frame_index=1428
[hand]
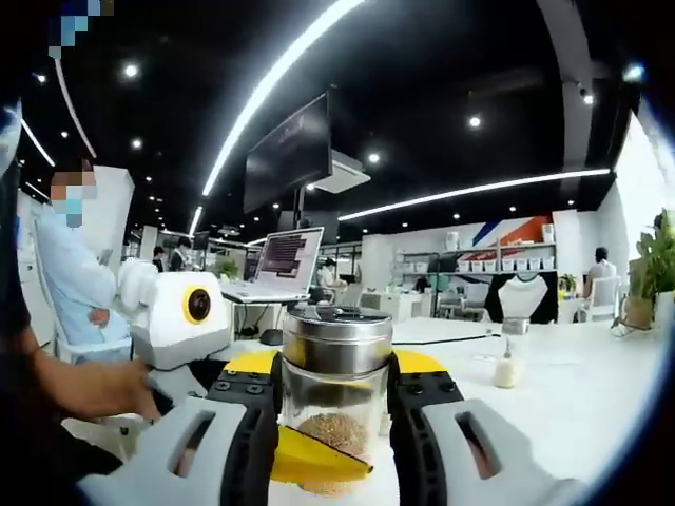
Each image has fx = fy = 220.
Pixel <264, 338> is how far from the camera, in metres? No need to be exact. 0.5 metres
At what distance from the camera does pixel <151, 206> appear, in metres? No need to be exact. 4.9 metres
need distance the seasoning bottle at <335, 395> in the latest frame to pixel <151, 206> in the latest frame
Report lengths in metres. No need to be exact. 7.5 metres
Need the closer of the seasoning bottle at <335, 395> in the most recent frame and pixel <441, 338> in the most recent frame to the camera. the seasoning bottle at <335, 395> in the most recent frame
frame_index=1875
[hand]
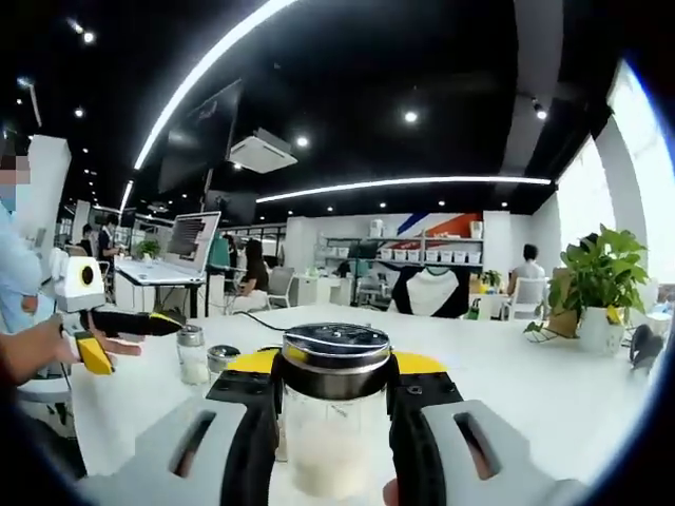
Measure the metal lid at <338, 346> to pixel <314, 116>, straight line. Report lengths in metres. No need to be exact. 3.3 metres
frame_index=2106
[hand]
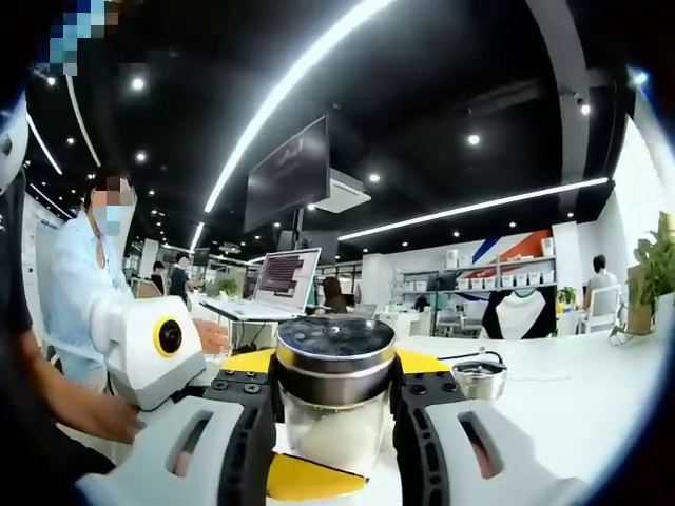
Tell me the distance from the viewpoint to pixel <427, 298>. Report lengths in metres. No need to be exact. 5.1 metres
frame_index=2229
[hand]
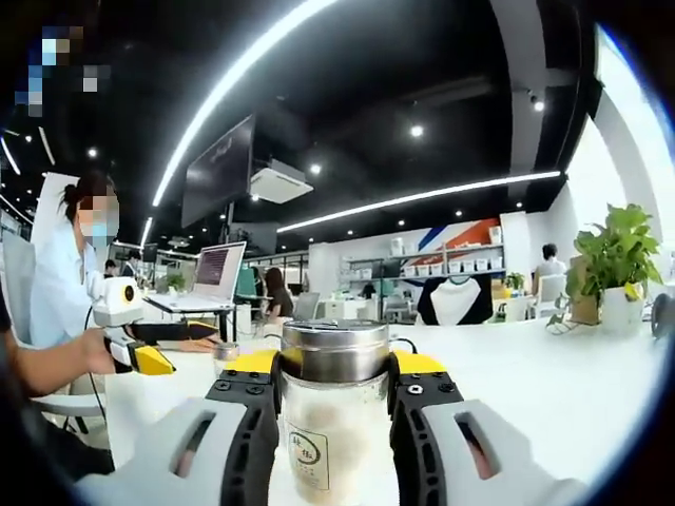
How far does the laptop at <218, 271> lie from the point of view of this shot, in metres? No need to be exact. 0.8 metres
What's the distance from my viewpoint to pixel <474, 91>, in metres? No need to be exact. 1.6 metres
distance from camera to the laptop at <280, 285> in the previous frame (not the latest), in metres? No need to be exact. 0.8 metres
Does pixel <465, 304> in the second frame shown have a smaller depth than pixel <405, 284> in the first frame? yes
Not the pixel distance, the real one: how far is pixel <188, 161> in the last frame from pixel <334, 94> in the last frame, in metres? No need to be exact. 2.7 metres
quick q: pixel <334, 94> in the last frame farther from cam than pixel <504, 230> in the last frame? no
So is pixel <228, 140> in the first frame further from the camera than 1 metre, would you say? yes
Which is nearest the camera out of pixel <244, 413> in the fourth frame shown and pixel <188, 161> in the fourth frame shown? pixel <244, 413> in the fourth frame shown
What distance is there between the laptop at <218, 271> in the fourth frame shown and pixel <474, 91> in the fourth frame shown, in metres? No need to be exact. 2.9 metres
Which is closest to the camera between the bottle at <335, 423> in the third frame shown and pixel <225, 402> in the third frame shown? pixel <225, 402> in the third frame shown
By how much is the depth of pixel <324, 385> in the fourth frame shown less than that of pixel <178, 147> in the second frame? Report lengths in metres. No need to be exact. 0.6 metres
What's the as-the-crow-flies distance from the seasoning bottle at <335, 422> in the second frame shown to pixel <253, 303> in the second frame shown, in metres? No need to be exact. 2.3 metres
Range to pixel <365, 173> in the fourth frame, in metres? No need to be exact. 3.8 metres
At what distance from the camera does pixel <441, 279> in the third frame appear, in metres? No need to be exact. 3.6 metres
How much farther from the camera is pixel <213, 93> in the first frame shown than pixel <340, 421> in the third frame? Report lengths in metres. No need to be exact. 1.9 metres
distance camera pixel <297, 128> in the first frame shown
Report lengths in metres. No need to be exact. 0.8 metres
